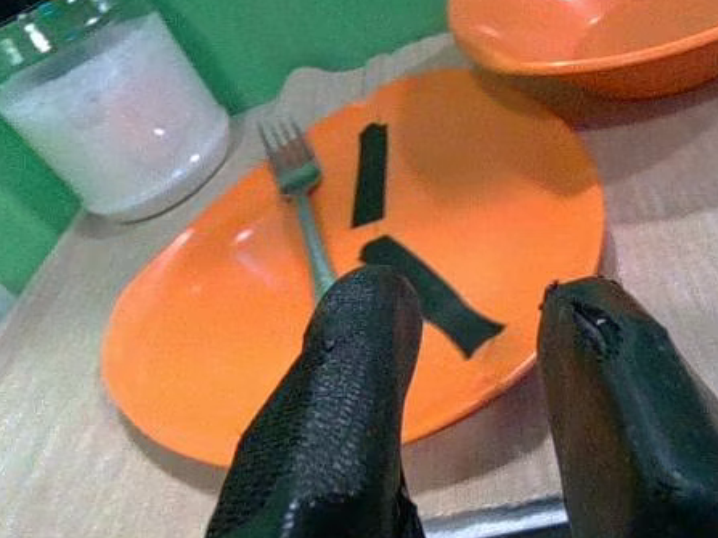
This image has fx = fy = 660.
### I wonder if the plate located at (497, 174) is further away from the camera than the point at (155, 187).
No.

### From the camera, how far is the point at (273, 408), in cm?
7.0 centimetres.

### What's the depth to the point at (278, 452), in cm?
6.4 centimetres.

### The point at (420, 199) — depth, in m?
0.296 metres.

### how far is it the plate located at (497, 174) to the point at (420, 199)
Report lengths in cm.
3.7 centimetres.

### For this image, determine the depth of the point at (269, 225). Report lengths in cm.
33.6 centimetres.

